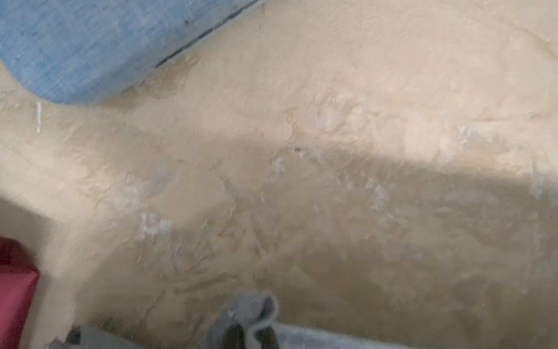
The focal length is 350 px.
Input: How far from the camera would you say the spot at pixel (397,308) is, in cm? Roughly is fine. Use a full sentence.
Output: Seen from the camera, the spot at pixel (397,308) lies at a depth of 16 centimeters.
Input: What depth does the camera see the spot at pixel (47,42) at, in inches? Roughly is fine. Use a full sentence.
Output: The spot at pixel (47,42) lies at roughly 4 inches from the camera.
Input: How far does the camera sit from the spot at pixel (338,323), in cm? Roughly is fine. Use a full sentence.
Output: Measured from the camera, the spot at pixel (338,323) is 16 centimeters away.
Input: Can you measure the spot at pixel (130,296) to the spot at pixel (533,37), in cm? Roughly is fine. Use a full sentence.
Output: The spot at pixel (533,37) lies at a distance from the spot at pixel (130,296) of about 19 centimeters.
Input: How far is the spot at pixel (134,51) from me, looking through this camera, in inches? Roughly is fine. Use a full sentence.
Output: The spot at pixel (134,51) is at a depth of 4 inches.
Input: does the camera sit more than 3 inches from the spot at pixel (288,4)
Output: yes
